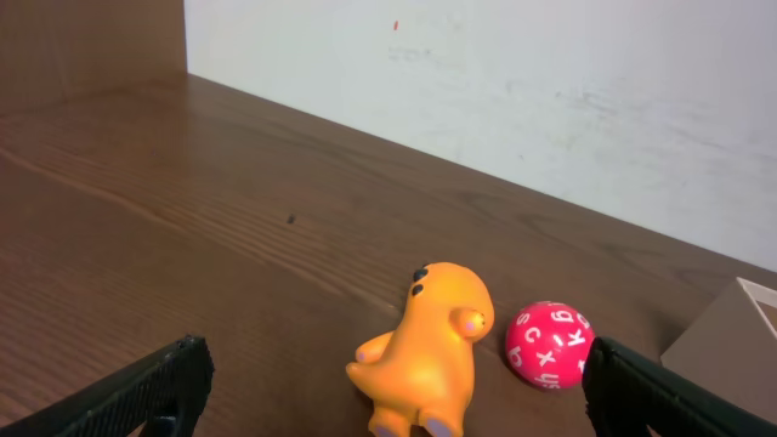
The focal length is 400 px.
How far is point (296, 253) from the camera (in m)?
0.371
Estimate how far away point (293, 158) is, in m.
0.518
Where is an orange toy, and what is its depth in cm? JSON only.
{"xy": [414, 369], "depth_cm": 22.1}
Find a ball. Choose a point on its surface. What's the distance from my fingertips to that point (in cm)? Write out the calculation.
Where the fingertips would meet: at (388, 359), depth: about 9.5 cm
Ball: at (551, 335), depth: about 28.2 cm
Forward = object depth - fingertip depth = 28.2 - 9.5 = 18.7 cm
Right of the fingertips: about 11.5 cm
Down from the fingertips: about 5.0 cm
Total distance = sqrt(forward^2 + right^2 + down^2) = sqrt(18.7^2 + 11.5^2 + 5.0^2) = 22.5 cm
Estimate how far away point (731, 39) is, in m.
0.446
